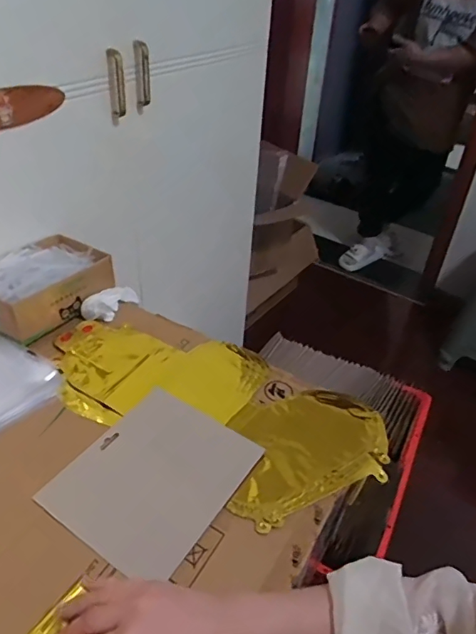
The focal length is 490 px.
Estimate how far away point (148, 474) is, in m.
0.530
